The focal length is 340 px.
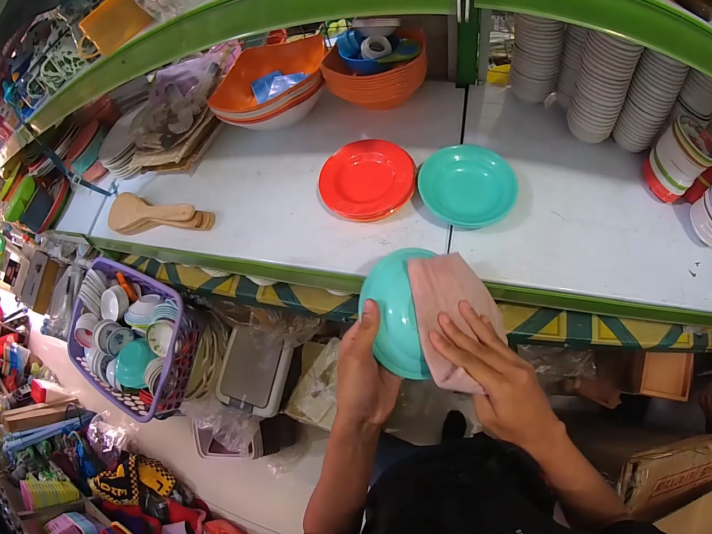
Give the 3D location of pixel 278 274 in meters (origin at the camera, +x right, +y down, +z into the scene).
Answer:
(-0.124, 0.012, 0.524)

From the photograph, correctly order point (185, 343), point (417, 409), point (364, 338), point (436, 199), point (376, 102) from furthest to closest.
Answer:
1. point (417, 409)
2. point (185, 343)
3. point (376, 102)
4. point (436, 199)
5. point (364, 338)

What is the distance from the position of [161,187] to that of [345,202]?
0.474m

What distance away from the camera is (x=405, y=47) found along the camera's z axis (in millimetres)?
486

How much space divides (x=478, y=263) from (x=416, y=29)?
45.2 cm

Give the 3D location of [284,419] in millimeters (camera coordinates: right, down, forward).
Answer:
(-272, 544, 1105)

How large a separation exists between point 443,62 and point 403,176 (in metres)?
0.333

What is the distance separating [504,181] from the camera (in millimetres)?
437

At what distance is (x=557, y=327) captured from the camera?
1.612ft

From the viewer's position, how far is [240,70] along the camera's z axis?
1.914 feet

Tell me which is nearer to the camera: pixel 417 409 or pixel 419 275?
pixel 419 275

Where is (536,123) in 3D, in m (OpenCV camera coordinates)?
(0.335, -0.278, 0.529)

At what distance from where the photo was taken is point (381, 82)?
0.481 metres

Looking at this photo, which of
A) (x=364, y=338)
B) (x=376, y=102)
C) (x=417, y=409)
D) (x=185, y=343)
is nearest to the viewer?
(x=364, y=338)

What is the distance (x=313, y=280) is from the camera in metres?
0.498

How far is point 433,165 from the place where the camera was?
0.457 m

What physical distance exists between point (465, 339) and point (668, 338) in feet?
1.678

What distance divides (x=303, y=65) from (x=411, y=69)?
25.1 cm

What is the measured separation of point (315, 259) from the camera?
494mm

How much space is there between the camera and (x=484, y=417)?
284mm

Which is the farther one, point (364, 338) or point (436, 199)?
point (436, 199)

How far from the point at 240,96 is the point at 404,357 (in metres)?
0.582
